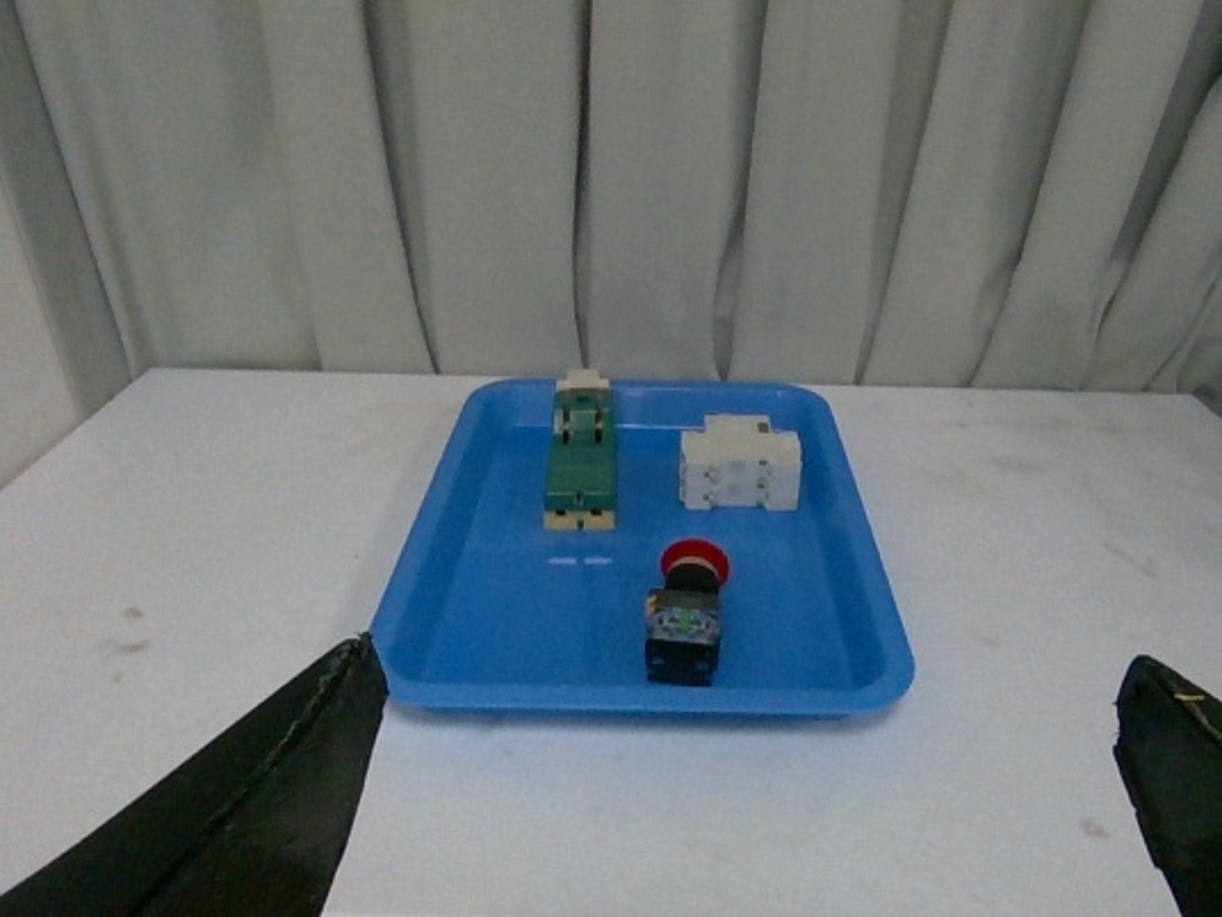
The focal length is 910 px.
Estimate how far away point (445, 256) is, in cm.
68.5
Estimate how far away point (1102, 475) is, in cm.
64.0
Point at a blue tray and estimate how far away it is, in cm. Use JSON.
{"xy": [504, 612], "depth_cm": 50.2}
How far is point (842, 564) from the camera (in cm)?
51.7
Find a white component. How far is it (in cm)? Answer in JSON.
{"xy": [737, 464], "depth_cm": 57.7}
